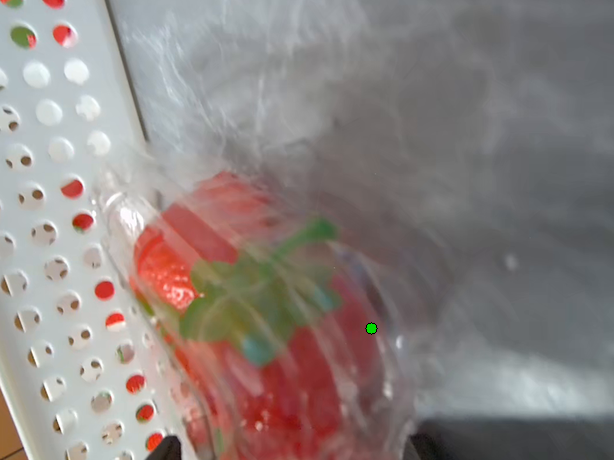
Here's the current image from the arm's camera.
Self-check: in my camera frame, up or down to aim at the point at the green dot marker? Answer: Up
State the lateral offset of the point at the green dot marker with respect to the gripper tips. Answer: Right by 0.017 m
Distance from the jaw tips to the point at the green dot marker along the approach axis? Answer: 0.010 m
